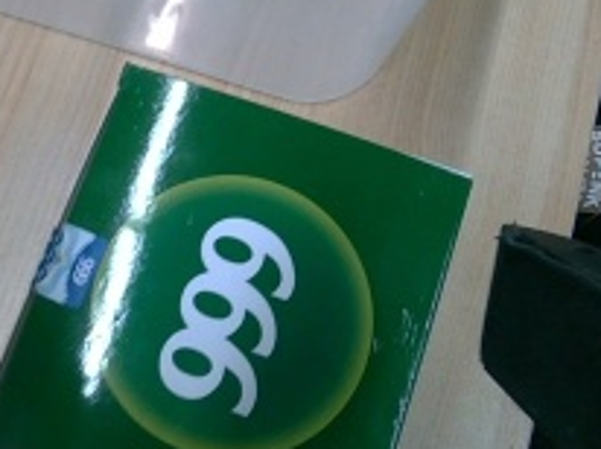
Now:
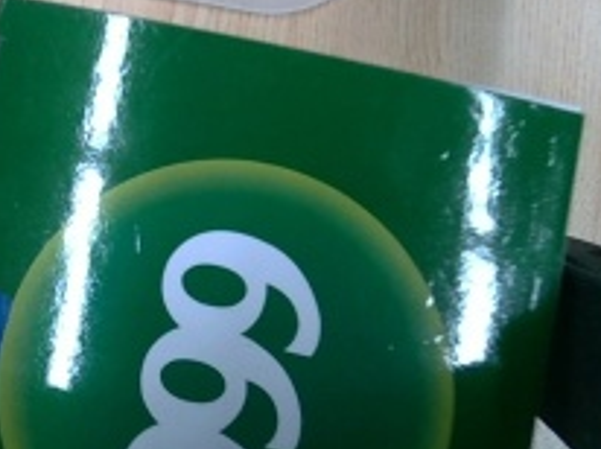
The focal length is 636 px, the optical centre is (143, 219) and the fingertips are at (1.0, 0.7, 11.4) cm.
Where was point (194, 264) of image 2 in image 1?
[222, 236]
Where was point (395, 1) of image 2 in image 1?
[391, 104]
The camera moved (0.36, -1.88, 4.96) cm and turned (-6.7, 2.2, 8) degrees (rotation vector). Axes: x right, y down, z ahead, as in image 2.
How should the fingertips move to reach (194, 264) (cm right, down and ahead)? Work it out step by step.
Same point in image 1: (222, 236)
Lens distortion: small
Without the rotation = (222, 236) rotated by (6.7, -2.2, -8) degrees = (194, 152)
Shift in y = 152 - 264 = -112 px
Pixels from centre = 152 - 219 = -67 px
Depth = (focal length * move down - pixels from centre * move ahead) / shift = (636 * (-1.88) - (-67) * 4.96) / (-112) = (-1195.68 - (-332.32)) / (-112) = -863.36 / (-112) = 7.7 cm
Right of the camera = (x - centre x) * depth / focal length = (194 - 143) * 7.7 / 636 = 0.6 cm
Down from the camera = (y - centre y) * depth / focal length = (264 - 219) * 7.7 / 636 = 0.5 cm
Offset = (right, down, depth) - fingertips = (0.6, 0.5, 7.7) - (1.0, 0.7, 11.4) = (-0.4, -0.2, -3.7) cm
Would closing now pinch that exact spot? maybe
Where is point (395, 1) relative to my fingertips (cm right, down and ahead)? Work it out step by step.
Same point in image 1: (391, 104)
Lens distortion: small
Without the rotation = (391, 104) rotated by (6.7, -2.2, -8) degrees = (347, -5)
Shift in x = 347 - 395 = -48 px
Pixels from centre = 347 - 143 = 204 px
Depth = (focal length * move right - pixels from centre * move ahead) / shift = (636 * 0.36 - 204 * 4.96) / (-48) = (228.96 - 1011.84) / (-48) = -782.88 / (-48) = 16.3 cm
Right of the camera = (x - centre x) * depth / focal length = (395 - 143) * 16.3 / 636 = 6.5 cm
Down from the camera = (y - centre y) * depth / focal length = (1 - 219) * 16.3 / 636 = -5.6 cm
Offset = (right, down, depth) - fingertips = (6.5, -5.6, 16.3) - (1.0, 0.7, 11.4) = (5.5, -6.3, 4.9) cm
Would closing now pinch that exact spot? no
